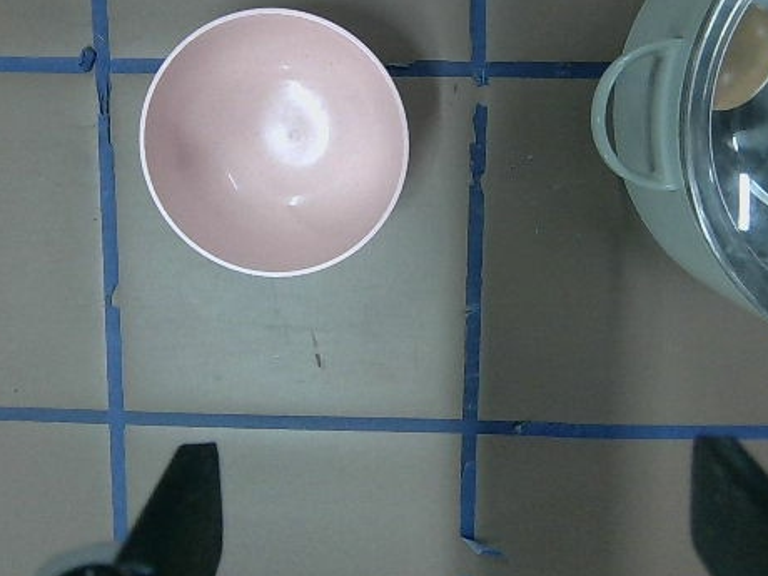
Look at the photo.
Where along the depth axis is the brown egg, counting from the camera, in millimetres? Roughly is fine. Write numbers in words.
Four hundred four millimetres.
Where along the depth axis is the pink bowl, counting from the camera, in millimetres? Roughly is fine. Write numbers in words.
Four hundred eighty-four millimetres.
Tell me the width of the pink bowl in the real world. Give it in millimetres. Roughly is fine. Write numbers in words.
One hundred forty-seven millimetres.
